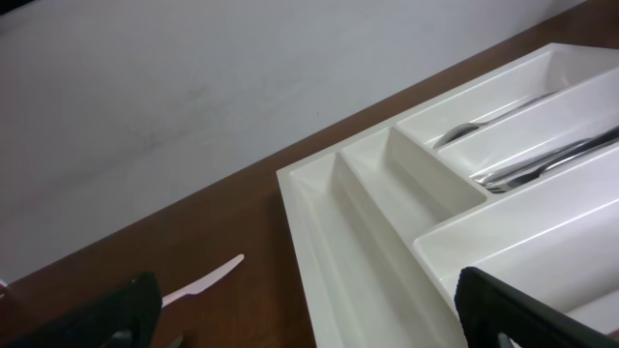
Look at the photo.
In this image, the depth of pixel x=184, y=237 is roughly 50.2 cm.
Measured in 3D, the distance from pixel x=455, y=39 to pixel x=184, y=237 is 63.0 cm.
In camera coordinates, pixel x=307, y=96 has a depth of 60.4 cm.
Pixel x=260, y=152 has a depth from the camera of 62.6 cm.
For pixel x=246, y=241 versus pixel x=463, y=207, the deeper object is pixel x=246, y=241.
